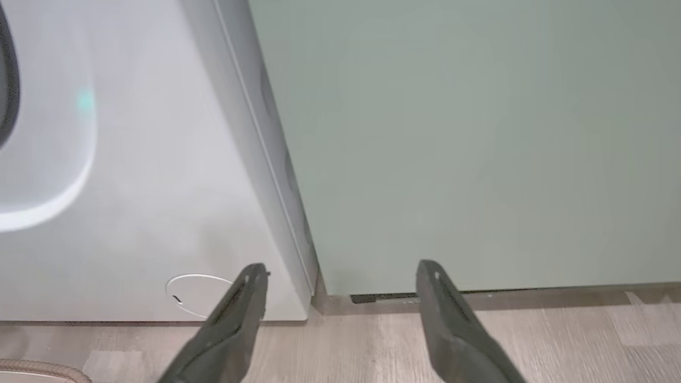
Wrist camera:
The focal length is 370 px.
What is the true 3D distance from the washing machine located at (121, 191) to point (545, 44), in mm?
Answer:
About 342 mm
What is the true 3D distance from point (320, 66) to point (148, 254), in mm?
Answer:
About 282 mm
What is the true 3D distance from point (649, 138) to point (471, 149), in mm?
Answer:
About 129 mm
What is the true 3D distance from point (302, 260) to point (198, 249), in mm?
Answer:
About 118 mm
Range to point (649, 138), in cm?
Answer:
About 26.8 cm
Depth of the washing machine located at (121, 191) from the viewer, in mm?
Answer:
About 318 mm
